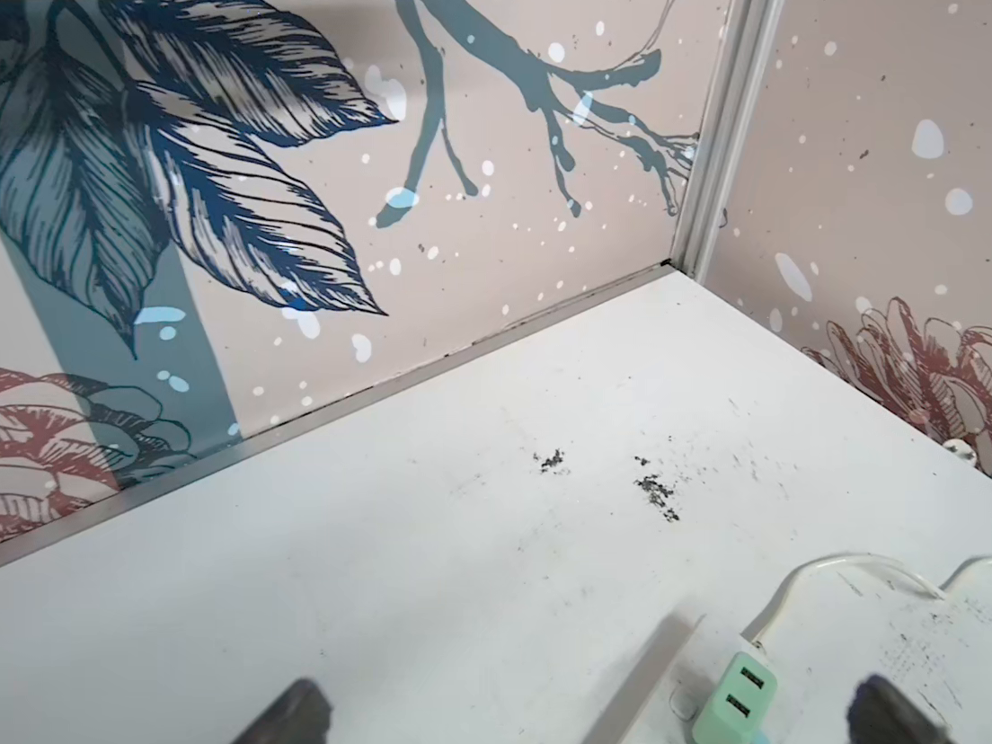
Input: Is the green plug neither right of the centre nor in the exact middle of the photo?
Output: no
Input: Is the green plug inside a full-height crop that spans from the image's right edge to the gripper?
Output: yes
